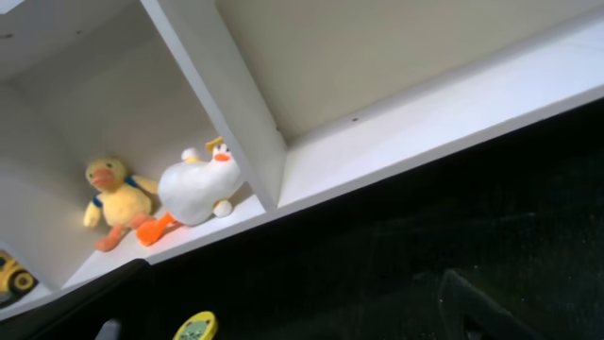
which of pixel <164, 32> and pixel <377, 25> does the camera see from farther away
Pixel <377, 25> is farther.
Can you measure pixel <164, 32> to pixel <571, 285>? I need it in inches. No need to be exact.
Best guess: 15in.
Taking pixel <472, 260> as the reference, how far behind it is pixel <291, 18> in depth? I need it in inches. No need to be exact.
6in farther.
depth from camera for pixel <350, 92>
I need it in inches. No need to be exact.
19in from the camera.
Estimate the distance between the camera and pixel <252, 66>. I need it in inches. No need to be exact.
Roughly 18in from the viewpoint.
What's the distance from my viewpoint to pixel <571, 285>? I need it in inches. No need to be exact.
Estimated at 9in.
Estimate the real-world distance between pixel <291, 18> and pixel <377, 25>. I need it in inches. No need to be exact.
approx 5in
